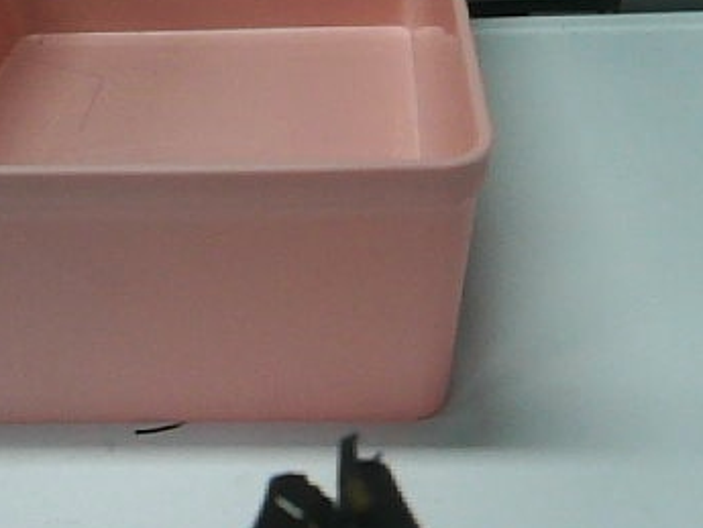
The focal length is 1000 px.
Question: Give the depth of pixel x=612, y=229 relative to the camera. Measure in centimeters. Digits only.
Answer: 40.3

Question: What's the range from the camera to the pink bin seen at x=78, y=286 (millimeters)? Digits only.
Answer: 278

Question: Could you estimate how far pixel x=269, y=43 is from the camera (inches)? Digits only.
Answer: 21.3

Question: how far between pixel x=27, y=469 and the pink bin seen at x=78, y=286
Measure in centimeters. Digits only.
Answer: 6.7

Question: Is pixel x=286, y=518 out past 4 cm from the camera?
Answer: Yes.

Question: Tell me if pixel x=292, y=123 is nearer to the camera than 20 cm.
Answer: No.

